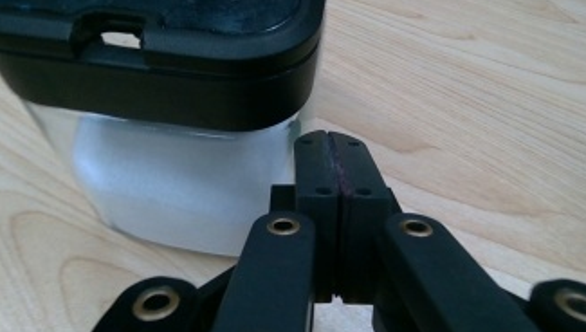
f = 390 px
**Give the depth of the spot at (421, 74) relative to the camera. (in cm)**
20 centimetres, roughly.

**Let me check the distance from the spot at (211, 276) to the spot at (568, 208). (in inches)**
The distance is about 6 inches.

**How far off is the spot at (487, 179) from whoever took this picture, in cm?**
Roughly 16 centimetres from the viewpoint.

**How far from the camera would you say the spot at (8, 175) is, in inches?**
Roughly 6 inches from the viewpoint.

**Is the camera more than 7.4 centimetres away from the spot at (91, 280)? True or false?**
true

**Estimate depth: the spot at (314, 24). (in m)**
Around 0.08 metres.

